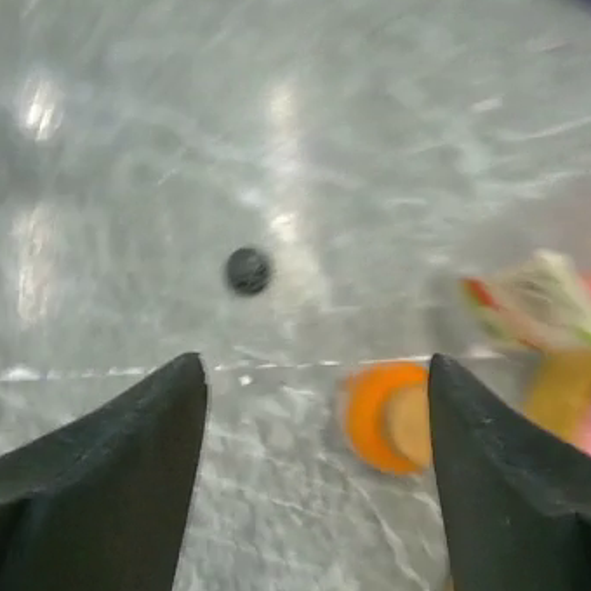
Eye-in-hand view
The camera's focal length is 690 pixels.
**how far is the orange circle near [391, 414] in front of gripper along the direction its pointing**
The orange circle near [391, 414] is 86 millimeters ahead.

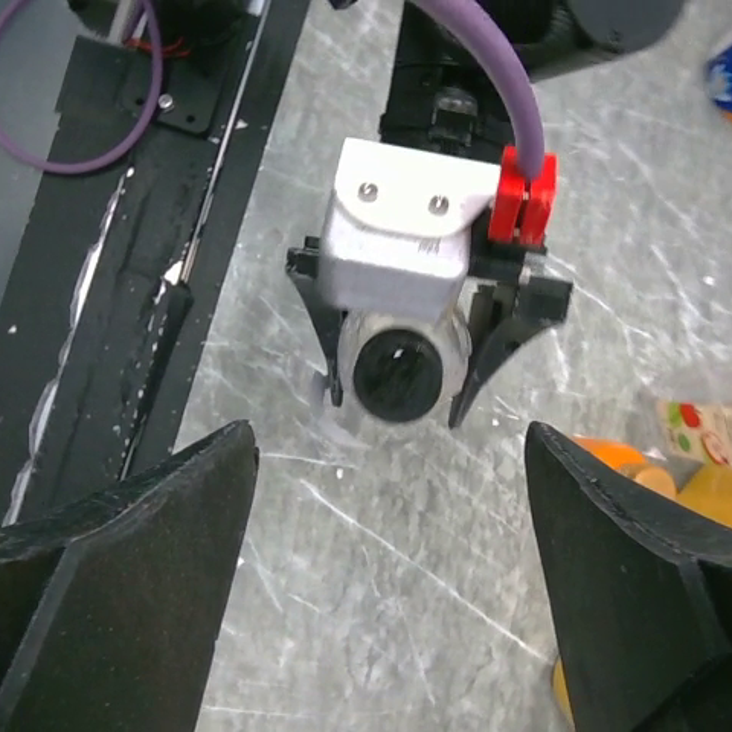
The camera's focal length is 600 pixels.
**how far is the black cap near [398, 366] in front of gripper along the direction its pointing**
The black cap near [398, 366] is 43 millimeters ahead.

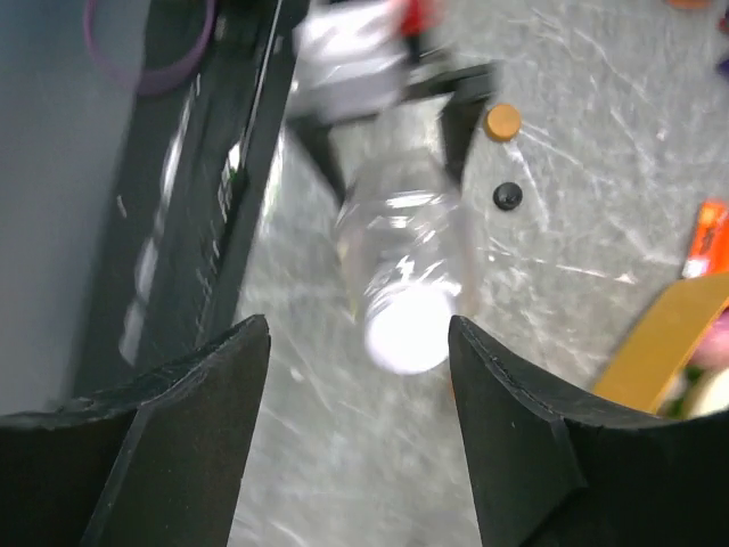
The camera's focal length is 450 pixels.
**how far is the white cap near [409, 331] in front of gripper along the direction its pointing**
The white cap near [409, 331] is 25 millimeters ahead.

